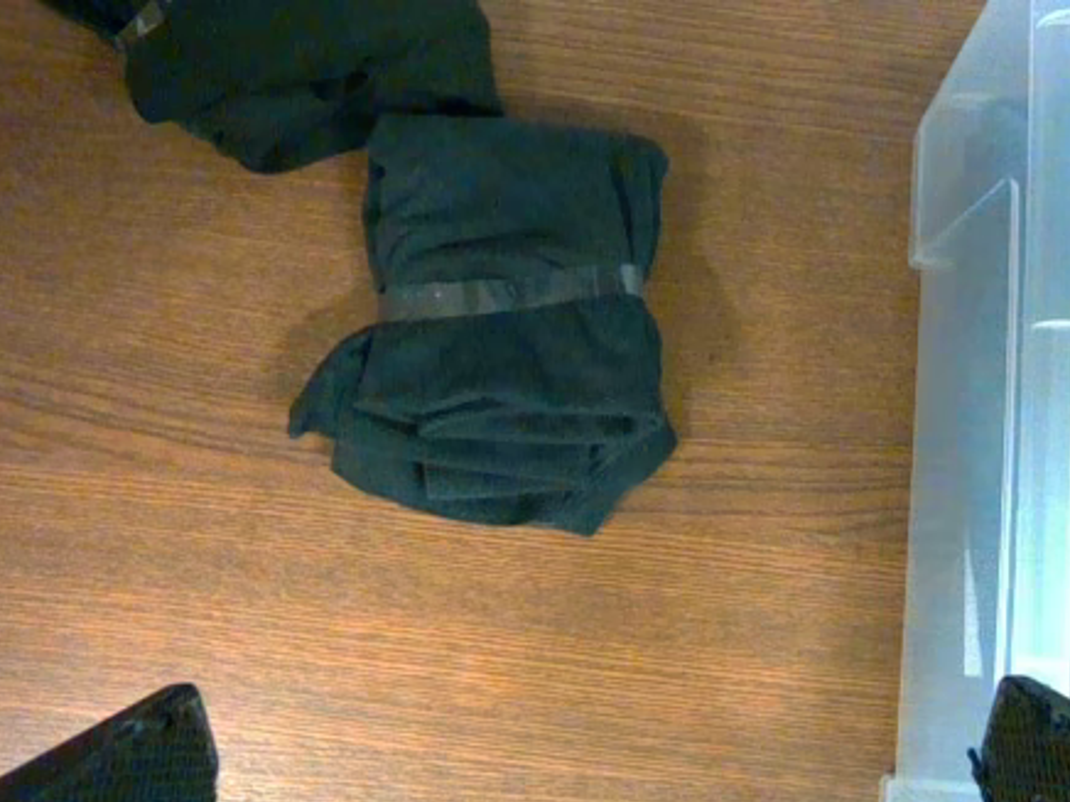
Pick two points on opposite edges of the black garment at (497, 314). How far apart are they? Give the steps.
True size ≈ 15.2 cm
Endpoints: (471, 521), (521, 125)
Size in pixels = √((521 - 471)² + (521 - 125)²) = 399 px
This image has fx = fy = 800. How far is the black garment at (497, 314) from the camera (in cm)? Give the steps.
Distance from the camera = focal length · true size / size in pixels = 800 · 15.2 / 399 = 30.5 cm
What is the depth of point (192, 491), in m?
0.323
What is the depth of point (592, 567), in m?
0.320
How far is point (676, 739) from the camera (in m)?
0.312
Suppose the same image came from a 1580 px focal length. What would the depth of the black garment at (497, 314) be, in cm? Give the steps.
Distance from the camera = focal length · true size / size in pixels = 1580 · 15.2 / 399 = 60.2 cm
